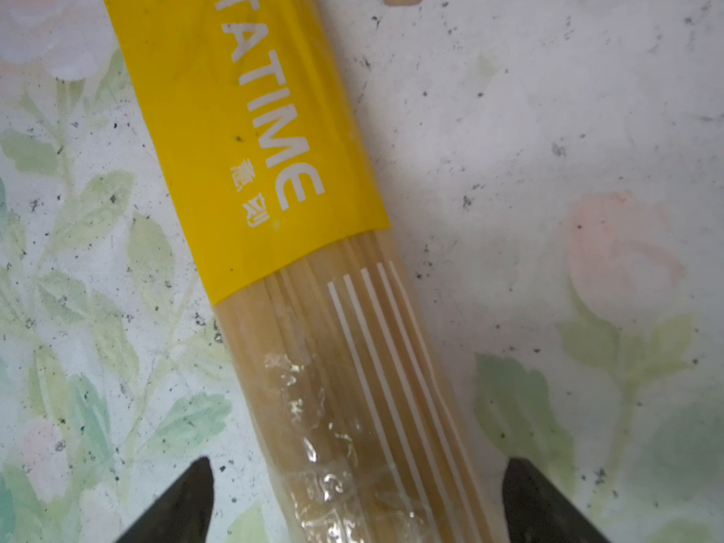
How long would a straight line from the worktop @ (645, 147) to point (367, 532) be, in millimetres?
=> Straight line: 146 millimetres.
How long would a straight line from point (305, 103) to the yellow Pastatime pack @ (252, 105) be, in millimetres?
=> Straight line: 18 millimetres.
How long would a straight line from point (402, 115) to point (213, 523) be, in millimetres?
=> Straight line: 182 millimetres.
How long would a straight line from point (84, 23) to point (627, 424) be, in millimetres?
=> Straight line: 291 millimetres.
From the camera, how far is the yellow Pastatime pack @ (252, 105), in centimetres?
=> Its depth is about 12.7 centimetres.
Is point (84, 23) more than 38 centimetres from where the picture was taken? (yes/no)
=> no
